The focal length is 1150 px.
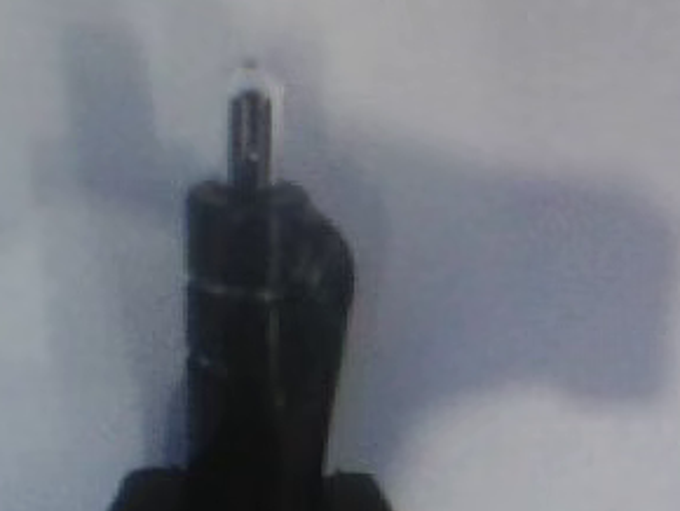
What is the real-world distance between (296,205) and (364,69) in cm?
1.6

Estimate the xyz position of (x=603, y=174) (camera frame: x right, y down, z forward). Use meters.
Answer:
(0.027, -0.008, 0.120)

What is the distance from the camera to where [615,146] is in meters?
0.120

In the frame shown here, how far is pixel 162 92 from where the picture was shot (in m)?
0.113

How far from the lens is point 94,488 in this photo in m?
0.124

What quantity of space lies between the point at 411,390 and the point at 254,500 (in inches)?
0.90

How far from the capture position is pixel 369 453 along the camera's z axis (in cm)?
12.6

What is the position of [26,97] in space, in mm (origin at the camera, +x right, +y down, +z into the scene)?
(-31, -16, 112)

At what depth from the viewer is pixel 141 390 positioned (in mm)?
122

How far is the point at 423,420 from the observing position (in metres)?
0.126

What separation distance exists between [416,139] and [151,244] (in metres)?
0.029

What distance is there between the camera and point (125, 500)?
10.9 centimetres

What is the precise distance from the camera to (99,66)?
0.112 m

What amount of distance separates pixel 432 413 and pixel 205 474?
0.027m

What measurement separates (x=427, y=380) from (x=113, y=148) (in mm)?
42

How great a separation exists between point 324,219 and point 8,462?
0.044 meters

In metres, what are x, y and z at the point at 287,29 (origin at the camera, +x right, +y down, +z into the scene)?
(-0.005, -0.022, 0.113)

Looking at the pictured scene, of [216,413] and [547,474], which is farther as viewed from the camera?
[547,474]

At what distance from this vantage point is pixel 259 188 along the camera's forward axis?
0.368 feet
